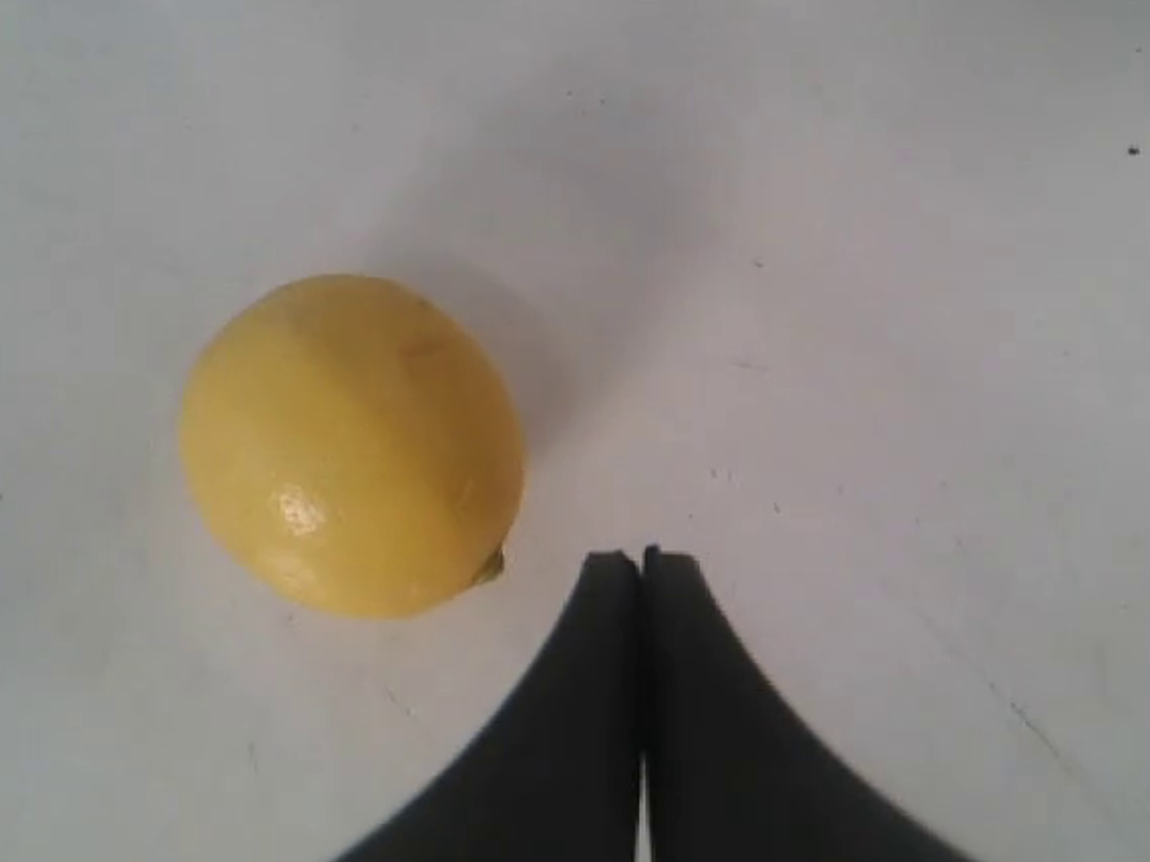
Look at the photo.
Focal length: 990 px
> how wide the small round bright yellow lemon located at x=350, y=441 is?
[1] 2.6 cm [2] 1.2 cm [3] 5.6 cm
[3]
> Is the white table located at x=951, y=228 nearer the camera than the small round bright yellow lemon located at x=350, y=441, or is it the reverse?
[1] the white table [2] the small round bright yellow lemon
[2]
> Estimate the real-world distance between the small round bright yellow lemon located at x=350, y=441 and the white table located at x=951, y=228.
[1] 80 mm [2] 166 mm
[2]
